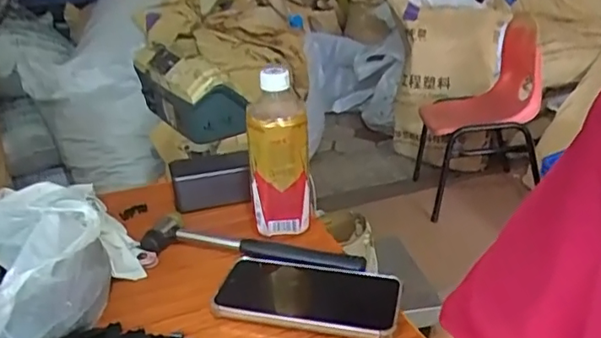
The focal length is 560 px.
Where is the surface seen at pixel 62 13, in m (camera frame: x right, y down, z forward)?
(-1.011, -0.659, 2.402)

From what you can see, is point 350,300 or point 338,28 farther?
point 338,28

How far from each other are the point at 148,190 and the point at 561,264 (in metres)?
0.55

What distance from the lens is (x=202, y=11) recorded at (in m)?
1.62

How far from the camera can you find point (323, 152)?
2.16 meters

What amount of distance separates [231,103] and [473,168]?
125.2 cm

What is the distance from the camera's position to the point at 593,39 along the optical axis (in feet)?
6.31

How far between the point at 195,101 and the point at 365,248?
48.9cm

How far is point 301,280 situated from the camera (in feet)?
2.15

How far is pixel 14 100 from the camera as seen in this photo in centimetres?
181.2

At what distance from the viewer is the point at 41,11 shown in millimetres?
2084

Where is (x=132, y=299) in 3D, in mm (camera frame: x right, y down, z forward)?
(-161, 125, 539)

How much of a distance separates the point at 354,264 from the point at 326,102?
2016mm

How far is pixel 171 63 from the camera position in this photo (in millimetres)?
974

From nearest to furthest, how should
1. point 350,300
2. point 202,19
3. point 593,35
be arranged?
1. point 350,300
2. point 202,19
3. point 593,35

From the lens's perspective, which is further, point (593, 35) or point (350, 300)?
point (593, 35)

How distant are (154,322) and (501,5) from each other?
1.90 meters

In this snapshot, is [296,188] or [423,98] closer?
[296,188]

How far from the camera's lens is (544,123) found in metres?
1.88

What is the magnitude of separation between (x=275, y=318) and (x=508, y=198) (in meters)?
1.61

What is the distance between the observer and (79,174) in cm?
161.5

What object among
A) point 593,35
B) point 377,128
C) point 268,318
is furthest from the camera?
point 377,128

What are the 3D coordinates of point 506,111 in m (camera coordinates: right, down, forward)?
(0.615, -0.173, 1.690)
